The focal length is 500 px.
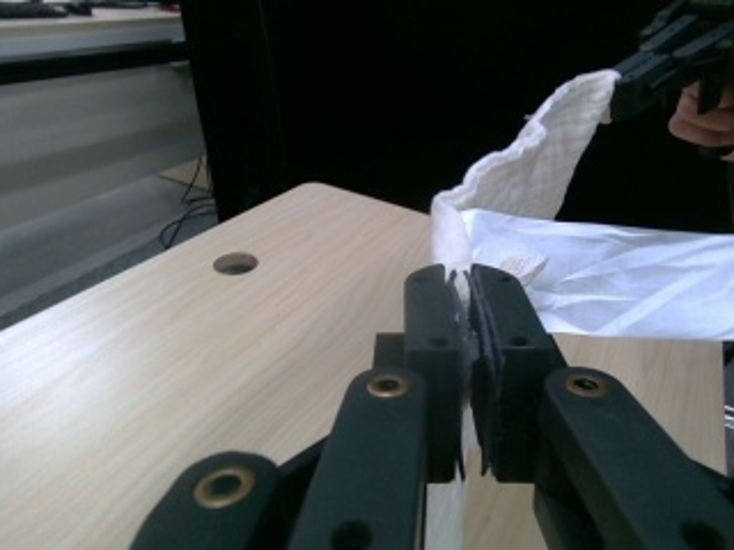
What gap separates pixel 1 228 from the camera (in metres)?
1.54

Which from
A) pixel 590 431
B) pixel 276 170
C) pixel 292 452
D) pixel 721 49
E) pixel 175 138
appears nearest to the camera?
pixel 590 431

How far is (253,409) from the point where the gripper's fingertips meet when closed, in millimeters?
332

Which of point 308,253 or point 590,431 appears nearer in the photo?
point 590,431

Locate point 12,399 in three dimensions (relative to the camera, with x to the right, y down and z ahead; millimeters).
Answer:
(-274, 97, 411)

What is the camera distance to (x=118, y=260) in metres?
1.80

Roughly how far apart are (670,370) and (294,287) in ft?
1.29

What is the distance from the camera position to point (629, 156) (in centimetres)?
93.7

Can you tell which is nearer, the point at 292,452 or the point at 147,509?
the point at 147,509

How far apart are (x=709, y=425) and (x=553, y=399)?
443 millimetres

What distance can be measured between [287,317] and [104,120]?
146.2 centimetres

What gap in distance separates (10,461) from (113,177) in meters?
1.57

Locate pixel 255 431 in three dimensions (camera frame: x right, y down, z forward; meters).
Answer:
(-0.084, 0.121, 0.390)

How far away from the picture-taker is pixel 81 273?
172.2 centimetres

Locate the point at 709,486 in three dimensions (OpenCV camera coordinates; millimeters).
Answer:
(35, 22, 47)

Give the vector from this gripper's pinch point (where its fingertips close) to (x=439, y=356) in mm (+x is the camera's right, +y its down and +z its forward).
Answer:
(-8, 5, -33)

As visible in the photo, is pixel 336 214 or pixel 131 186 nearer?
pixel 336 214

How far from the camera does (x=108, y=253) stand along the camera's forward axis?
5.966 ft

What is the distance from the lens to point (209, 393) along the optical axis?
16.61 inches

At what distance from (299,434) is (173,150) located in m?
1.74

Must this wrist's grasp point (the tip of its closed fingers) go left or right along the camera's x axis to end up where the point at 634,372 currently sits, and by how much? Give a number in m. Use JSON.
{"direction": "right", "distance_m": 0.236}

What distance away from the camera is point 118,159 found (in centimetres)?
173.7

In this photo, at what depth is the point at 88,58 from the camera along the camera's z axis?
4.402 ft

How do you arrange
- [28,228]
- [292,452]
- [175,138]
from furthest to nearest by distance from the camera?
[175,138] > [28,228] > [292,452]

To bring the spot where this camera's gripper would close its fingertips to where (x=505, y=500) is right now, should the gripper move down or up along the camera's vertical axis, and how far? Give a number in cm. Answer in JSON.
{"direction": "down", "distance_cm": 15.2}

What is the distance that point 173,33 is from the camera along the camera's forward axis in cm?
153.7

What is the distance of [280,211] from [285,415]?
0.36 metres
